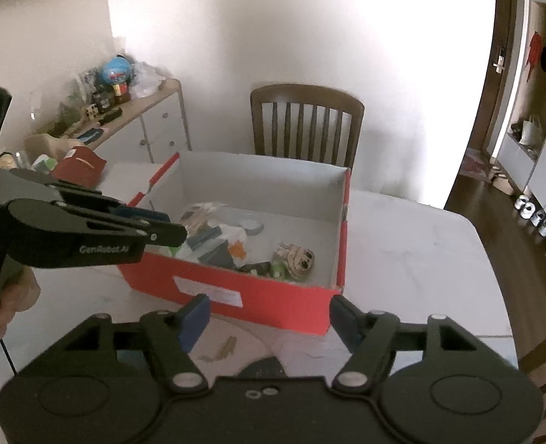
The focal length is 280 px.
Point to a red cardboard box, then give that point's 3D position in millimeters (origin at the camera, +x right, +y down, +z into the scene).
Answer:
(239, 289), at (-28, 58, 237)

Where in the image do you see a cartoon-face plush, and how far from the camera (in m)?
(296, 259), 0.348 m

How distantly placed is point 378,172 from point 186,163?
90.0 cm

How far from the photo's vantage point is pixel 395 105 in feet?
2.98

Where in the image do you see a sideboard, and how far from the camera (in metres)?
(127, 128), 0.732 metres

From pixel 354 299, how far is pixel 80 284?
0.37m

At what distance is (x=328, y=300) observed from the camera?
8.54 inches

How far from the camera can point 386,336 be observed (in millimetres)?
76

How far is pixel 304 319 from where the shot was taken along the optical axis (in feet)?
0.83

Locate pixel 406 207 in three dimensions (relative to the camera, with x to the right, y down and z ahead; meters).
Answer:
(0.222, -0.026, 0.436)

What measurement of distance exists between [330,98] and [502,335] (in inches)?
34.25

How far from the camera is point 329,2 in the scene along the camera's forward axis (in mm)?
721

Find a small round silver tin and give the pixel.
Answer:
[251, 226]

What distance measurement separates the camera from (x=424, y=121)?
91.0 cm

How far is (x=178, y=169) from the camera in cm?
41.1

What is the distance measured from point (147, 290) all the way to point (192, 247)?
9.1 centimetres

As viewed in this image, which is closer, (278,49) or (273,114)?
(278,49)

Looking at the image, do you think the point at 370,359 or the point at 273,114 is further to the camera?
the point at 273,114

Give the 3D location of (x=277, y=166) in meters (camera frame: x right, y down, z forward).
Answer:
(0.006, -0.077, 0.389)

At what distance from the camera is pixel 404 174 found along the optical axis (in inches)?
42.19

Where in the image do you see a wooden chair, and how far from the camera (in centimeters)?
[307, 124], 104.8 centimeters

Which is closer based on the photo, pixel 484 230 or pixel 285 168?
pixel 285 168
